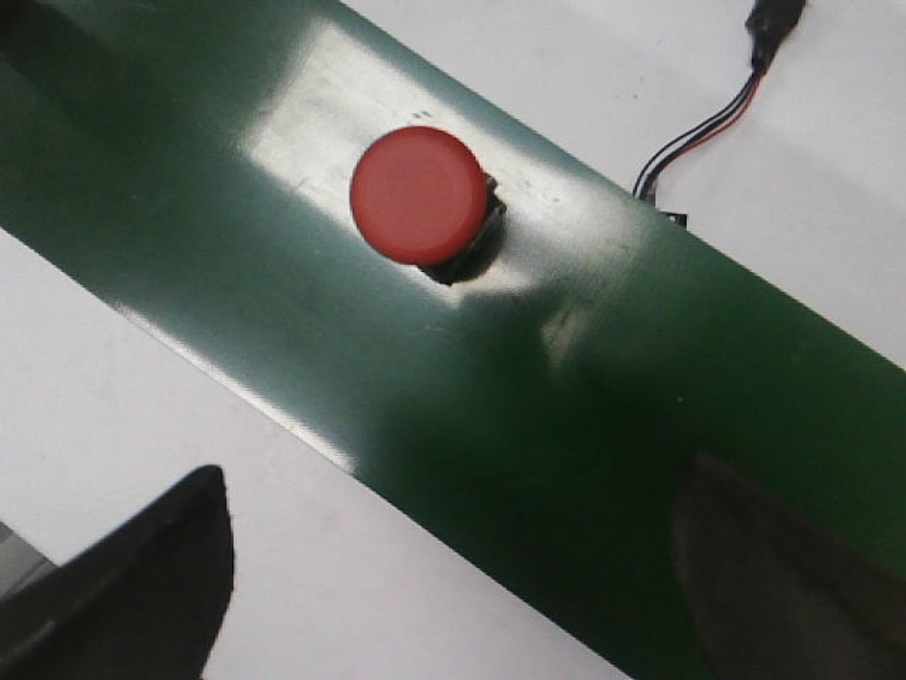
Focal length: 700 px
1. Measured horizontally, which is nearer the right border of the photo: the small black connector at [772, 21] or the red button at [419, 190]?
the small black connector
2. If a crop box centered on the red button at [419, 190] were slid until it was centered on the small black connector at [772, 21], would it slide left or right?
right
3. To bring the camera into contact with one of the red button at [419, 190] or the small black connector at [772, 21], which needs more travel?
the small black connector
